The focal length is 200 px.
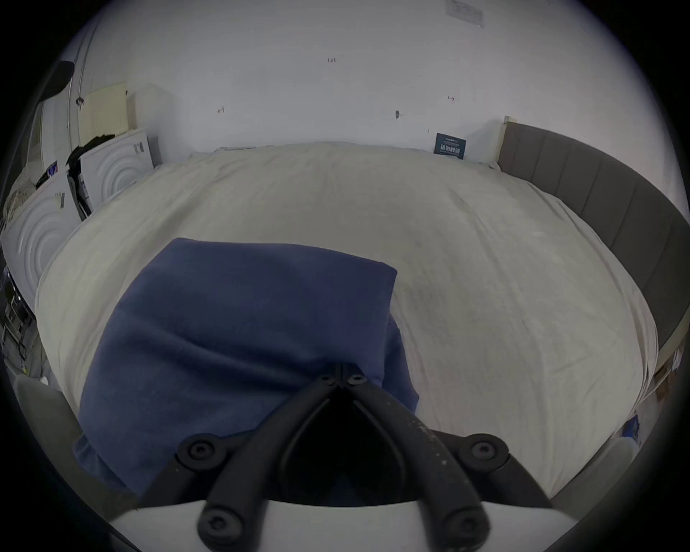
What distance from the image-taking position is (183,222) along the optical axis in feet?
0.764

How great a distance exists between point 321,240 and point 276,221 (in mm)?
68

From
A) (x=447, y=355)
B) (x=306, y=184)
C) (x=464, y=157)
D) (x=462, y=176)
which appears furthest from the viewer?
(x=464, y=157)

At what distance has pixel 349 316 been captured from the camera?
0.114m

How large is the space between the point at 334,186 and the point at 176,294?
27.7 centimetres

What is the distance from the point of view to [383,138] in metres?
0.891

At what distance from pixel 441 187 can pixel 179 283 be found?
434mm

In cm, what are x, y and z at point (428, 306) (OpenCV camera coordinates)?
(6.7, 2.4, 15.6)

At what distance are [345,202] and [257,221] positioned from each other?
12.1 centimetres

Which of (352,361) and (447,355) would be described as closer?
(352,361)

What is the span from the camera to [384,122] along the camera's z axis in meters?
0.833

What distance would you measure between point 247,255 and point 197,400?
0.331 ft

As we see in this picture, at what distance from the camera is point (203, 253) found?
130 millimetres

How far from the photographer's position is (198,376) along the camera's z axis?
0.094 meters

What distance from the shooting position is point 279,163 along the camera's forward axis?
439 mm

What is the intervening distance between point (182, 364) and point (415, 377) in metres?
0.150

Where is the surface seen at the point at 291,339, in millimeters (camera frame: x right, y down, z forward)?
(-29, 35, 106)

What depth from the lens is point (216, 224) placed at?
0.226 m

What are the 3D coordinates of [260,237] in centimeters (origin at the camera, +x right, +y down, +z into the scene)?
(-9.1, -4.2, 20.6)

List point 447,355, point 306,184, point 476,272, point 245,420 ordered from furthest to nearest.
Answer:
point 306,184, point 476,272, point 447,355, point 245,420

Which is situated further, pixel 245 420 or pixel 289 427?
pixel 245 420

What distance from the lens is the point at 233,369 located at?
9.9 centimetres
